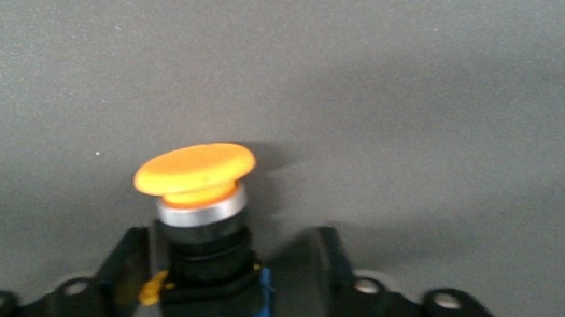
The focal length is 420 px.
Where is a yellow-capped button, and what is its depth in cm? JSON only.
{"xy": [195, 177], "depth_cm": 13.1}
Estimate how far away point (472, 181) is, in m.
0.151
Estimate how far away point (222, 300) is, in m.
0.132
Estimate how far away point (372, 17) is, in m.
0.148
